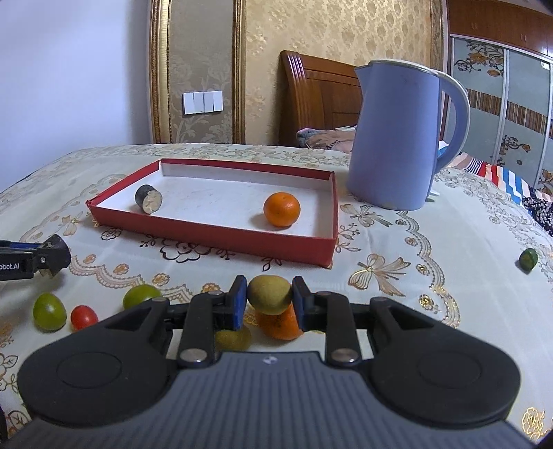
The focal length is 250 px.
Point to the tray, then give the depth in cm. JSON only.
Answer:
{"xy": [214, 238], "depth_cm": 27.1}

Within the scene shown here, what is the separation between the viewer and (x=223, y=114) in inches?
41.97

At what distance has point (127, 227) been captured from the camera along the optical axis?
0.296 metres

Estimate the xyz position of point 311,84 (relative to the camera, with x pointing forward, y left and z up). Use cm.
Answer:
(119.9, -21.8, 69.6)

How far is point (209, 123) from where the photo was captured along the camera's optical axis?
1.047 metres

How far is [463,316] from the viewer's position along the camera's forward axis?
0.187 m

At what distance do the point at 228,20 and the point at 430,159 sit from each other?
3.345ft

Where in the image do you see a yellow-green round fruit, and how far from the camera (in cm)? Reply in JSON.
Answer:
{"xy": [270, 293], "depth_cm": 12.8}

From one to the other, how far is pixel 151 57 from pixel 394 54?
1.864 m

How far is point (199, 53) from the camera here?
87.7 cm

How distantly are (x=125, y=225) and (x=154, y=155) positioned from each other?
0.379 meters

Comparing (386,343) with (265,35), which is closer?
(386,343)

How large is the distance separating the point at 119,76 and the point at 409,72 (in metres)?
1.030

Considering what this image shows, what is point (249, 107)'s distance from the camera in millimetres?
1160

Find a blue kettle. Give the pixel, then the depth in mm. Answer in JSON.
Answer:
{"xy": [397, 138], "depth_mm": 341}

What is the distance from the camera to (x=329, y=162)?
0.571 meters

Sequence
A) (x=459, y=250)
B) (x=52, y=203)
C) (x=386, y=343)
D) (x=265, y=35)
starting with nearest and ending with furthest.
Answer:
1. (x=386, y=343)
2. (x=459, y=250)
3. (x=52, y=203)
4. (x=265, y=35)

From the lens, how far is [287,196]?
313 mm

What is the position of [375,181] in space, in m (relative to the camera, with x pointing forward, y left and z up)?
(0.381, -0.168, 0.059)

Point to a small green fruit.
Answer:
(528, 259)

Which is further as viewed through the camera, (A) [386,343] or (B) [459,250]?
(B) [459,250]
